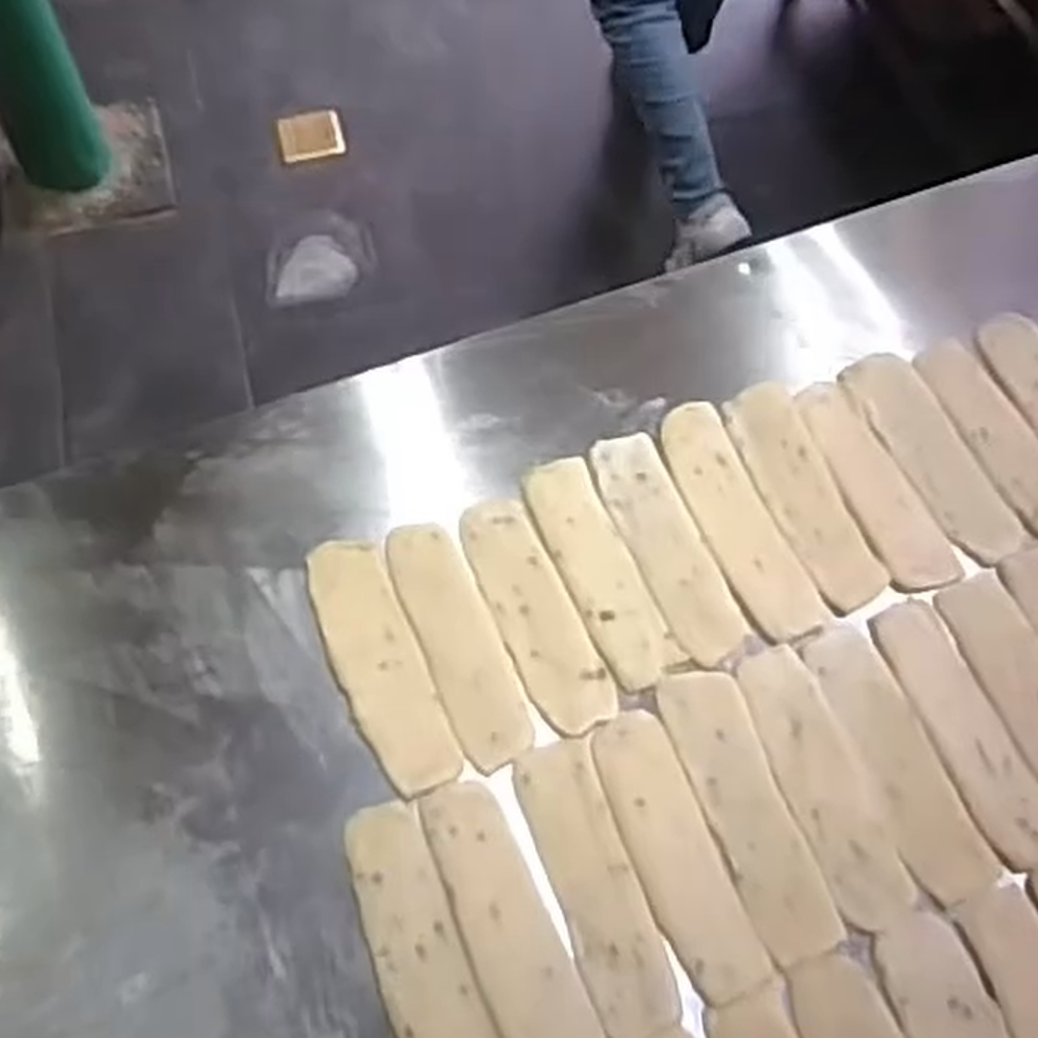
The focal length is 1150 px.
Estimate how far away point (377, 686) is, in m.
0.817
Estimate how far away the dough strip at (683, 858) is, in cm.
76.2
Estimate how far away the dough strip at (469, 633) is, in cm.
83.0
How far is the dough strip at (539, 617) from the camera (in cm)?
84.6
